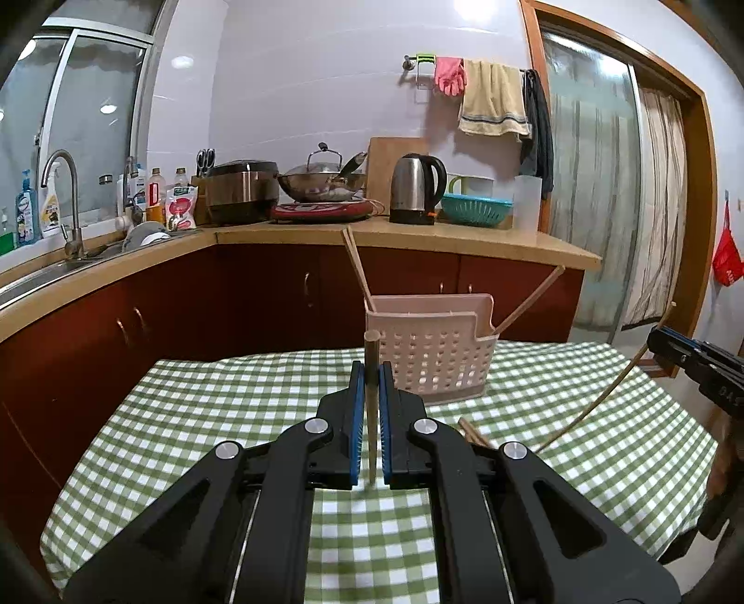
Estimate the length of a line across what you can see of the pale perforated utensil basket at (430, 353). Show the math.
True size ≈ 15.5 cm
Opposite edges: (427, 403), (432, 294)
Size in the image = √((432 - 427)² + (403 - 294)²) = 109 px
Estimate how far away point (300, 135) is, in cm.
117.2
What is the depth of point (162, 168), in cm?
99.8
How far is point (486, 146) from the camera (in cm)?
103.7
